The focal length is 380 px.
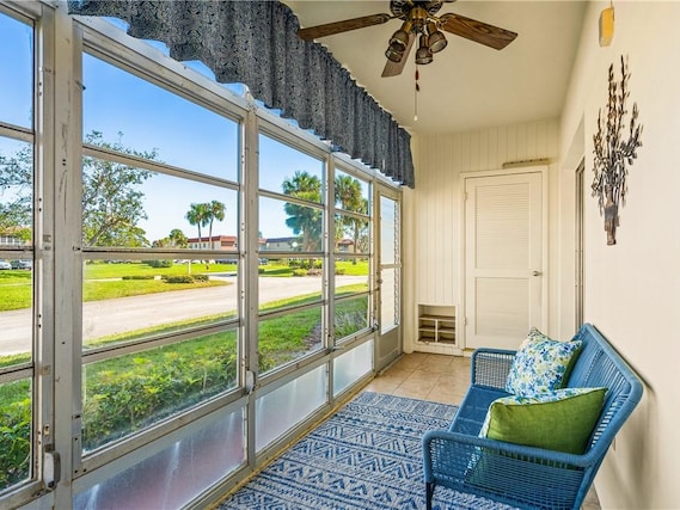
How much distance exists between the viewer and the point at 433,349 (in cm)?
465

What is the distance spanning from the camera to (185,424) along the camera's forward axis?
5.67ft

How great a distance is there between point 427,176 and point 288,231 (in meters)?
2.73

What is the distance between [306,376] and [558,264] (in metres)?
2.96

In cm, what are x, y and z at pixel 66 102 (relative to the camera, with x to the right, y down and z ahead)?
(-90, -50, 126)

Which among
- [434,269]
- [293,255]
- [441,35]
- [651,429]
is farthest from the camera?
[434,269]

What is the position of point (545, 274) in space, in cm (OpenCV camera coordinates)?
(224, 21, 409)

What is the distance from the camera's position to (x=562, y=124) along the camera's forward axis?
383 centimetres

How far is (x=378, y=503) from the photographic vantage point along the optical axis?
6.27 ft

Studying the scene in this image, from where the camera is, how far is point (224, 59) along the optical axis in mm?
1701

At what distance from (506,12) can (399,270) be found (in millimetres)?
2842

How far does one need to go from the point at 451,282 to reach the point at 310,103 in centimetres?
297

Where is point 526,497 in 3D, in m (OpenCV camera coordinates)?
(0.66, 0.86, 1.33)

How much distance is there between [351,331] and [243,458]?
5.09 ft

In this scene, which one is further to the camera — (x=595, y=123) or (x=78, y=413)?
(x=595, y=123)

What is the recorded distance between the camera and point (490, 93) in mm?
3389

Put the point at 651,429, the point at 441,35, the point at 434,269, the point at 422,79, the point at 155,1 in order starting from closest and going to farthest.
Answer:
the point at 651,429
the point at 155,1
the point at 441,35
the point at 422,79
the point at 434,269

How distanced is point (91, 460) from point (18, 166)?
3.34ft

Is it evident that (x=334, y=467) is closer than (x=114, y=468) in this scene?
No

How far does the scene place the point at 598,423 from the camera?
1.28 meters

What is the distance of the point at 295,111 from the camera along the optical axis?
7.38 feet

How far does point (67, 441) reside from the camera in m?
1.28

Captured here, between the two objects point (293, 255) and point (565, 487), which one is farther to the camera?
point (293, 255)
